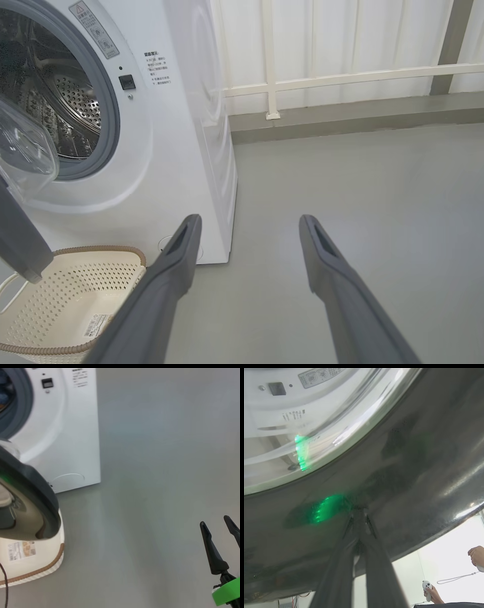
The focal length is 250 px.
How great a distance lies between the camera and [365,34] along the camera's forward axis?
1017mm

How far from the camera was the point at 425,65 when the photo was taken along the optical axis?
106.7cm

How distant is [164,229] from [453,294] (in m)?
0.607

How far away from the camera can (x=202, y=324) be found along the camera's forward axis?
0.503 meters

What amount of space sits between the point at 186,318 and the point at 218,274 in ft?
0.396

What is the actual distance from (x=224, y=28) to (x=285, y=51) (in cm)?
27.4

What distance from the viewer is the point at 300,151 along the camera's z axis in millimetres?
1083

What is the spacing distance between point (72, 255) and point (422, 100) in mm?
1474

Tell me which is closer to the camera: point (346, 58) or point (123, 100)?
point (123, 100)

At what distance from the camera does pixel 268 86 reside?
108.9 cm

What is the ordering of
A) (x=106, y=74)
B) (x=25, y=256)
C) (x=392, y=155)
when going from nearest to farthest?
(x=25, y=256) < (x=106, y=74) < (x=392, y=155)

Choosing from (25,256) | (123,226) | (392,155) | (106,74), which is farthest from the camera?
(392,155)

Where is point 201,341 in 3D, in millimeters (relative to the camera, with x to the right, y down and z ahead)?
(-78, 308, 474)

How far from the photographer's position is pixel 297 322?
48.0 cm

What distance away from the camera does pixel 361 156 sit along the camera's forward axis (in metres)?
0.981

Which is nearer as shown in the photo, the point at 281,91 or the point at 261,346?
the point at 261,346

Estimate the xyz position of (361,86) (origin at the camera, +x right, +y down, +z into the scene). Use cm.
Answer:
(57.4, -45.9, 117.0)

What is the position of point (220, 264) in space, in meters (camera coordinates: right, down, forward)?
(-0.054, 0.209, 0.625)

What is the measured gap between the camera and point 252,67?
1.083 metres

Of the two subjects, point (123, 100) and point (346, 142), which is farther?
point (346, 142)

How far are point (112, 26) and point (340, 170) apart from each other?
2.695ft

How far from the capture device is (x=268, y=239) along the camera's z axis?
678mm

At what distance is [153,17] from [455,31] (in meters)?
1.245
